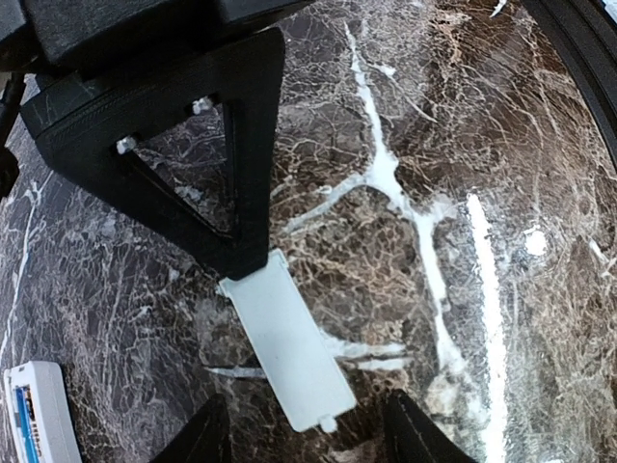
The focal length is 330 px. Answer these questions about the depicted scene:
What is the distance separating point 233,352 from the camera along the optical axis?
114 millimetres

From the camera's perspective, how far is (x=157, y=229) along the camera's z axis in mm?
88

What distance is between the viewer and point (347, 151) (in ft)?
0.429

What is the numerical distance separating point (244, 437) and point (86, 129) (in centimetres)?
10.9

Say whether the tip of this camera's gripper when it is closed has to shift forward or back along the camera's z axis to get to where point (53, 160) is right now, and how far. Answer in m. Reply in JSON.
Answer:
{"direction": "back", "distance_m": 0.033}

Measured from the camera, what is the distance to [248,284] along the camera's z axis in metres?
0.121

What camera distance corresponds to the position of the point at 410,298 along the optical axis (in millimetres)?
107

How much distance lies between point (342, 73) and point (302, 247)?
88 mm

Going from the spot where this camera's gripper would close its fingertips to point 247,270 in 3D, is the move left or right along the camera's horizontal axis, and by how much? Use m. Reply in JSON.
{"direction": "left", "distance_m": 0.021}

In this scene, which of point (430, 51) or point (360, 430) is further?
point (430, 51)

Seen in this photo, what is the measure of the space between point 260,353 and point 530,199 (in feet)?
0.385

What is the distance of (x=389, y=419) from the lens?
0.283ft

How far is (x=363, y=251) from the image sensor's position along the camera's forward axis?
0.116 meters

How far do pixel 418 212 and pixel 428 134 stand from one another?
36 mm

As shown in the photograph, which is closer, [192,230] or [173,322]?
[192,230]

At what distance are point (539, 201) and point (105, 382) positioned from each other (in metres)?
0.199

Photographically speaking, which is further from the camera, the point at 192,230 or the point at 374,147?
the point at 374,147

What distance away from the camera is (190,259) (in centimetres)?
13.1

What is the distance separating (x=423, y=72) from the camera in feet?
0.446

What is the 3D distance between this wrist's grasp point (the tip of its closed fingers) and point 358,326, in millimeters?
32

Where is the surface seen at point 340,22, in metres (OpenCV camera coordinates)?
(0.023, -0.119, 0.160)

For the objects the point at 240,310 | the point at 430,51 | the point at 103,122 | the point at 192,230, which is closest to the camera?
the point at 103,122

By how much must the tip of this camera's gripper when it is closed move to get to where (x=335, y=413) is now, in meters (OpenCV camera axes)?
(0.009, 0.006, 0.006)

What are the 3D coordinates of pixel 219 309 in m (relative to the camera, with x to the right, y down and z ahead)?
(-0.031, 0.029, 0.121)

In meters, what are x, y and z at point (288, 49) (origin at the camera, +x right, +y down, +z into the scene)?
(-0.006, -0.099, 0.161)

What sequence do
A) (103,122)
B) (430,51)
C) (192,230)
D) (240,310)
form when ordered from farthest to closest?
(430,51), (240,310), (192,230), (103,122)

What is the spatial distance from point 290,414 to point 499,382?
72mm
